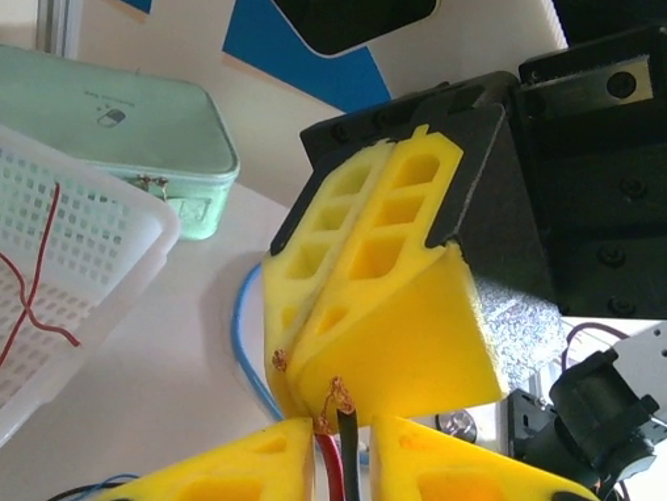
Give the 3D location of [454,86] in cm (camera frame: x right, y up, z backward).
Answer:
(3.0, 4.0, -12.7)

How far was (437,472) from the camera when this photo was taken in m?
0.072

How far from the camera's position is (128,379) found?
0.413 metres

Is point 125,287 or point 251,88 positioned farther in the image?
point 251,88

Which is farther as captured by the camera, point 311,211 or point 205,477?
point 311,211

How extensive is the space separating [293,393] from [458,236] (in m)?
0.040

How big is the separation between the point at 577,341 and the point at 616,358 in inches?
12.28

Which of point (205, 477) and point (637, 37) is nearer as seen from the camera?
point (205, 477)

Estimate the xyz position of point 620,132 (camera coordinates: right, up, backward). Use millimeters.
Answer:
(66, 27, -117)

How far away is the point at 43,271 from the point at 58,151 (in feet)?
0.348

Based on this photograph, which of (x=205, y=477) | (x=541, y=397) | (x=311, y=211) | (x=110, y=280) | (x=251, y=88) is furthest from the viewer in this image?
(x=251, y=88)

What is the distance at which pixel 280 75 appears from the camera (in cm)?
69.2

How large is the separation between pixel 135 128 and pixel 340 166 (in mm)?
478

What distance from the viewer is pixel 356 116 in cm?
14.7

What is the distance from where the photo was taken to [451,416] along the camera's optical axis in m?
0.505

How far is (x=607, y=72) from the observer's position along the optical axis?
0.114m

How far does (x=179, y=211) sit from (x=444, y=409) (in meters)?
0.474

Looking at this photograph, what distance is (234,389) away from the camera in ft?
1.459

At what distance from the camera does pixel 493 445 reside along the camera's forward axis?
511 millimetres

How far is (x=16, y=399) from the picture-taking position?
0.877 feet

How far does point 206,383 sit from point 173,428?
51 millimetres

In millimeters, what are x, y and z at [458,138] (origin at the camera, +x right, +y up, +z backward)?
(26, 23, -106)

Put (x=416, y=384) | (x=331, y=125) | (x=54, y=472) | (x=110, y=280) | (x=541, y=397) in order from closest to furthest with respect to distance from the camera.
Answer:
(x=416, y=384) < (x=331, y=125) < (x=54, y=472) < (x=110, y=280) < (x=541, y=397)
